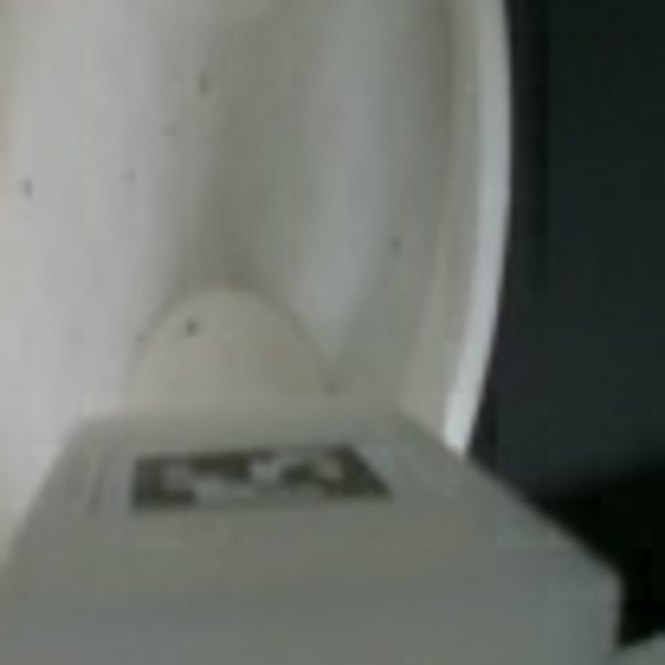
- the seat at (80, 112) range from camera: 6 inches
- the surface at (648, 326) range from camera: 6 inches
- depth at the surface at (255, 229): 6 inches
